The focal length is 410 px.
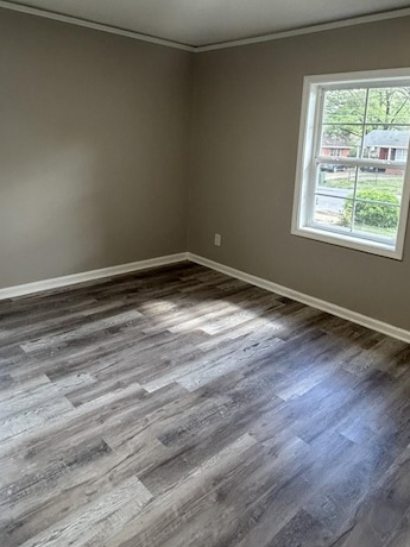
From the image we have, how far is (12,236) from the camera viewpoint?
3720mm

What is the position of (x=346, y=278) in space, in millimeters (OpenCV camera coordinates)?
(1259, 15, 3664)

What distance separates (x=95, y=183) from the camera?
412 centimetres

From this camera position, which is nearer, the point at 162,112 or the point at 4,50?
the point at 4,50

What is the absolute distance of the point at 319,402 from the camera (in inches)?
102

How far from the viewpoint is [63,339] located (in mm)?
3151

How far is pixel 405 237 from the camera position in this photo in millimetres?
3200

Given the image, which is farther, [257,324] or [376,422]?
[257,324]

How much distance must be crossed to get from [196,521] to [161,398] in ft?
2.67

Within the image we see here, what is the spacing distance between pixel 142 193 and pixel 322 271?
215 centimetres

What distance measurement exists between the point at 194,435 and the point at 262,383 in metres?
0.65

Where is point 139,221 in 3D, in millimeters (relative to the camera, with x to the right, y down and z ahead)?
(-749, -628, 4633)

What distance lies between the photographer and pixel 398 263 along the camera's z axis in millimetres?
3293

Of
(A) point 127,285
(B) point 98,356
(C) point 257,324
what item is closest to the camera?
(B) point 98,356

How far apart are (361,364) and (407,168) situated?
152 cm

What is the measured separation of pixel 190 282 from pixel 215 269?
53cm

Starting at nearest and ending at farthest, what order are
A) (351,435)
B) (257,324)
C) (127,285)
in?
(351,435) → (257,324) → (127,285)

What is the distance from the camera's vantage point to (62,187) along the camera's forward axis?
3896 mm

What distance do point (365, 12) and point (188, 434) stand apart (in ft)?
10.8

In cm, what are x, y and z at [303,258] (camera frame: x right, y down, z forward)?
(96, -18, 396)

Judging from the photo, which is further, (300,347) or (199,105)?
(199,105)

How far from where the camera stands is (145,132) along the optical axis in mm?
4330

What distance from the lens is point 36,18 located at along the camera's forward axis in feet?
10.7
